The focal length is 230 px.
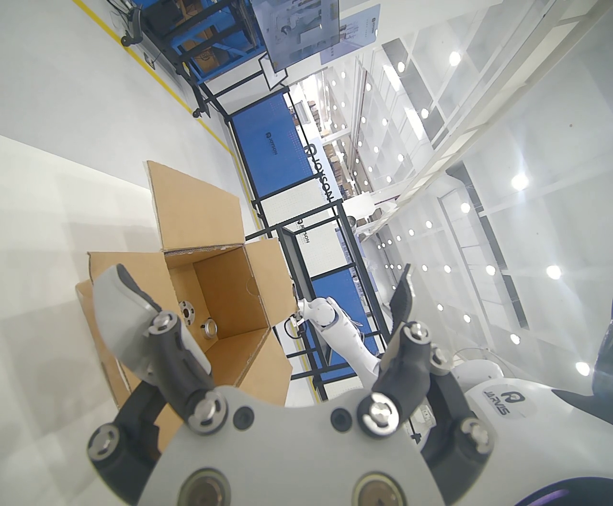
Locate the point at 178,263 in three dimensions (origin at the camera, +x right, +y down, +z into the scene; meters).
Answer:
(-0.240, 0.014, 0.476)

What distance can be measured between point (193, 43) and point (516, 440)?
11.542 feet

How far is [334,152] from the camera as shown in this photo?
5590mm

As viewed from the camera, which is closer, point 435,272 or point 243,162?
point 243,162

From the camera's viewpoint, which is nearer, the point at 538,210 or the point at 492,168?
the point at 538,210

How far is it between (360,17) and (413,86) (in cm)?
212.1

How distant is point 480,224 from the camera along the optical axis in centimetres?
442.8

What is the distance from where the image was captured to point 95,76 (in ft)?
4.147

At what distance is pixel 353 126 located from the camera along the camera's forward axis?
545.7 centimetres

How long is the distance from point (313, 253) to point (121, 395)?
312.6cm

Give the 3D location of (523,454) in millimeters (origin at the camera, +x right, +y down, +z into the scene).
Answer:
(305, 261, 262)

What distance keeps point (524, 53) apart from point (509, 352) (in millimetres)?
5229

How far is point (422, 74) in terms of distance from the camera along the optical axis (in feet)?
12.833

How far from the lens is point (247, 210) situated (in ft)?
10.309

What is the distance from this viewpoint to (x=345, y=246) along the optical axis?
3.332 meters

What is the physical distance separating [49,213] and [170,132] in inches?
79.03

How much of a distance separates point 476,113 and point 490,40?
0.993m

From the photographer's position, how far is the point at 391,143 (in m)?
5.249

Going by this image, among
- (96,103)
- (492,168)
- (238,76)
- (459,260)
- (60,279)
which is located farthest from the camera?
(459,260)

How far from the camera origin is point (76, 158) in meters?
1.029

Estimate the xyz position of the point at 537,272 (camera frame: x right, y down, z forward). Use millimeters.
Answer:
(4196, 270, 3658)

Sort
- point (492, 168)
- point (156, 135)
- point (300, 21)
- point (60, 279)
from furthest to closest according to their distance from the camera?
1. point (492, 168)
2. point (300, 21)
3. point (156, 135)
4. point (60, 279)

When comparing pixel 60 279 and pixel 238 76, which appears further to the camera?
pixel 238 76
